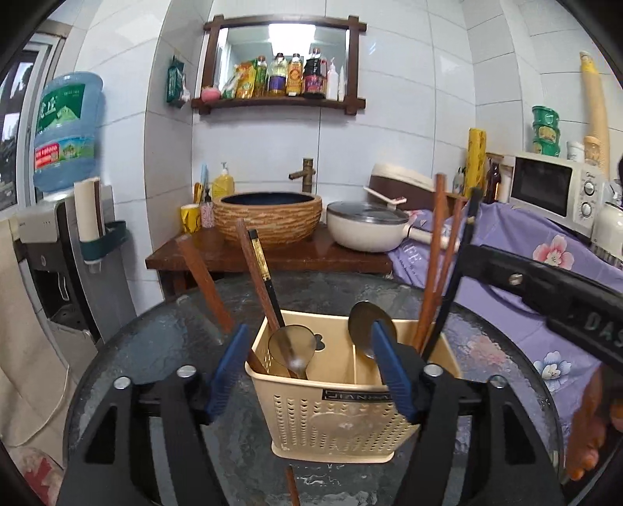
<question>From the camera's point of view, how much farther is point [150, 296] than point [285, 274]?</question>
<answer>15.9 centimetres</answer>
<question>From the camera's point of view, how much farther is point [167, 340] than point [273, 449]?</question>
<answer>14.5 centimetres</answer>
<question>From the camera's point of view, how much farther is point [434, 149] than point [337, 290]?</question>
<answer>47.9 centimetres</answer>
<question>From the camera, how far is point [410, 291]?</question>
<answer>55.3 centimetres</answer>
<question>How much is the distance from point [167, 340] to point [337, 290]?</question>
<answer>37.6 centimetres</answer>
